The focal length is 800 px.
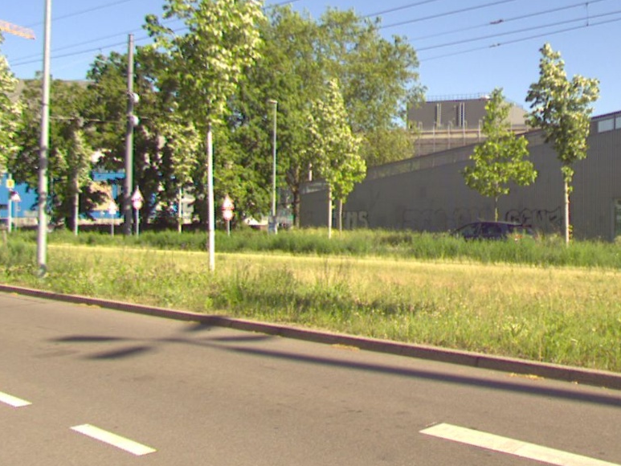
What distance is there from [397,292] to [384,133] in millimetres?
64097

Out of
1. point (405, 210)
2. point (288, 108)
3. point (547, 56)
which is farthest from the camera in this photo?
point (288, 108)

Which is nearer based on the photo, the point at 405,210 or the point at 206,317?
the point at 206,317

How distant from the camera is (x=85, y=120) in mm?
73139

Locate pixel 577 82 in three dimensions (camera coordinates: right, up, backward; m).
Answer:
(7.22, 3.98, -20.76)

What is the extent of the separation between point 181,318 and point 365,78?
225 ft

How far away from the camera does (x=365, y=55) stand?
258 feet

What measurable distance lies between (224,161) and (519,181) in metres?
25.4

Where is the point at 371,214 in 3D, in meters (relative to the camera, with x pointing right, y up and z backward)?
(4.45, 1.25, -57.40)

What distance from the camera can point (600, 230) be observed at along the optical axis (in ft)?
135

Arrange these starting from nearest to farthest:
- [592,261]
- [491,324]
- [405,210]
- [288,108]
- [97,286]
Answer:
[491,324]
[97,286]
[592,261]
[405,210]
[288,108]

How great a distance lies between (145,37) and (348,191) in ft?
116

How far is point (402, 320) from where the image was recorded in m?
10.3

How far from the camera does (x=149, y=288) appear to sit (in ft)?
45.2

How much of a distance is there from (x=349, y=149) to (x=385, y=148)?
48512 mm

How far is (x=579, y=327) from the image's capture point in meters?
8.39

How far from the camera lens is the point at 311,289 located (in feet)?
47.8

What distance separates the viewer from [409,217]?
54056 mm

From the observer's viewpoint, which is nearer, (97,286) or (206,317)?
(206,317)

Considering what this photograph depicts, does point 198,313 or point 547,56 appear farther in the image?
point 547,56

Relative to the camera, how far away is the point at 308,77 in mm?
68616

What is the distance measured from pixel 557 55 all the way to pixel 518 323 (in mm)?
13316

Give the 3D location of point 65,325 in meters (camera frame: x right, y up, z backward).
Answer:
(-3.21, -1.20, -11.66)
